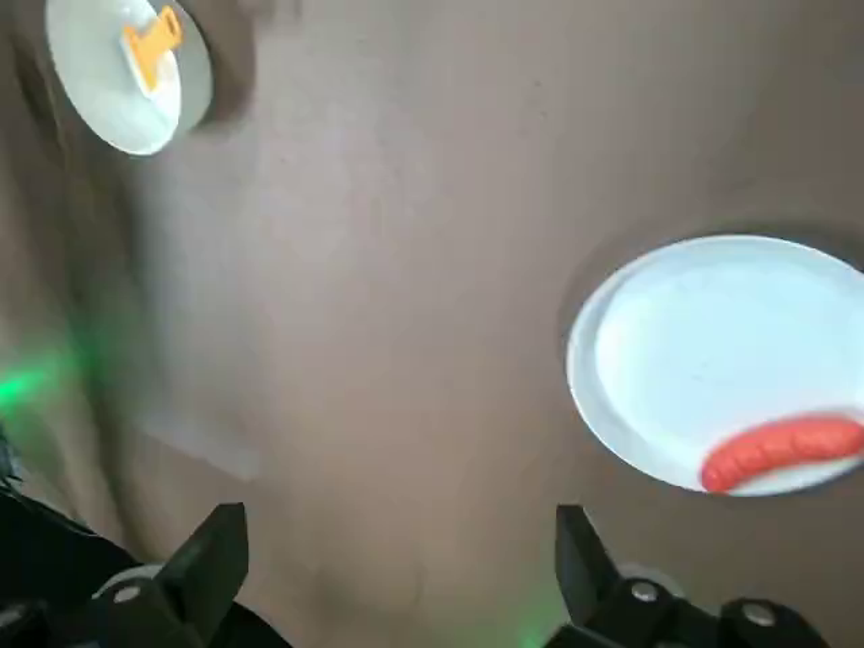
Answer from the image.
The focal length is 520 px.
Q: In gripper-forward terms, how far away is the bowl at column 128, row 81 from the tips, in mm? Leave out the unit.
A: 278
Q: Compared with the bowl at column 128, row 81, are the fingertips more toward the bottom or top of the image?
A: bottom
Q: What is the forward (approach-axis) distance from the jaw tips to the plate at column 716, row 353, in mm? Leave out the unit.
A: 174
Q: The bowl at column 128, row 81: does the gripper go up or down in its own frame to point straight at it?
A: up
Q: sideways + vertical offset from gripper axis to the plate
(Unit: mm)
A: 185 to the right / 18 up
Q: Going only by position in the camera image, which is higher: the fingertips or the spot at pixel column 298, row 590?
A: the fingertips
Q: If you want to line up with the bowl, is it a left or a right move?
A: left
